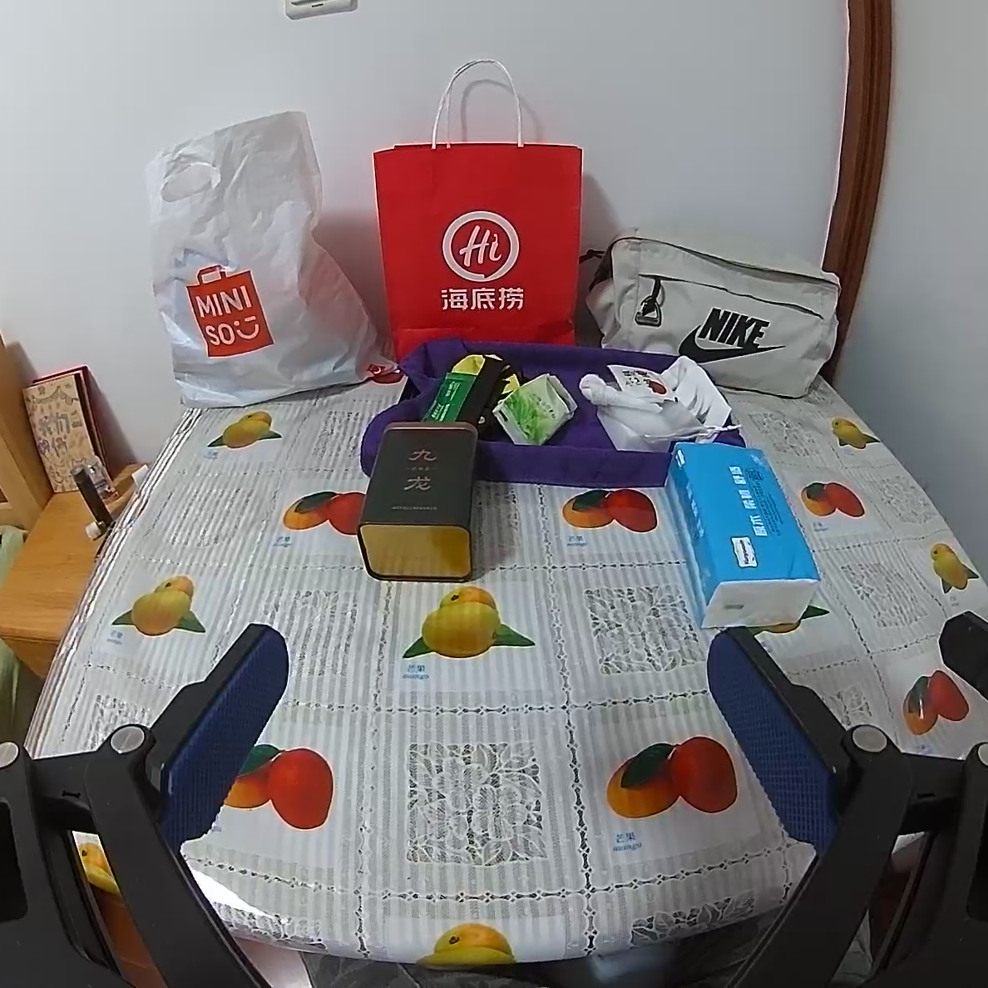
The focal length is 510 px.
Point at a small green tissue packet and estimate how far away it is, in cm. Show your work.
Position in the image: (540, 404)
Opposite edges: (519, 388), (552, 434)
Apparent size = √((552 - 519)² + (434 - 388)²) = 57 px
Actual size ≈ 5.5 cm
Depth = focal length × actual size / apparent size = 510 × 5.5 / 57 = 49.2 cm
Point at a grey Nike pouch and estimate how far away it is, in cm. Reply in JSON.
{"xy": [753, 318], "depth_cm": 56.4}
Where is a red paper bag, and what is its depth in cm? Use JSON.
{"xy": [481, 224], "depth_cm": 51.4}
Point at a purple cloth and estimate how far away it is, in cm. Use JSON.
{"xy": [582, 456], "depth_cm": 44.8}
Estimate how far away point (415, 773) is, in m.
0.267
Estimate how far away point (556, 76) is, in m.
0.503
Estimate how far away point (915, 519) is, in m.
0.432
